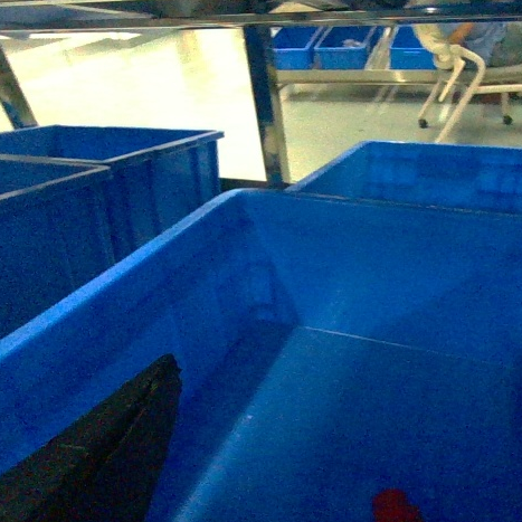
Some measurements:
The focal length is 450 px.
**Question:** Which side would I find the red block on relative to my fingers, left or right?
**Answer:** Should be right.

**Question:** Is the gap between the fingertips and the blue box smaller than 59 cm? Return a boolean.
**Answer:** true

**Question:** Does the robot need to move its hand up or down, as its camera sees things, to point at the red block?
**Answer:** Move down in the image.

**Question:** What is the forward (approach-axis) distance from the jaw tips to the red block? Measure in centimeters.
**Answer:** I'd say 11.4 cm.

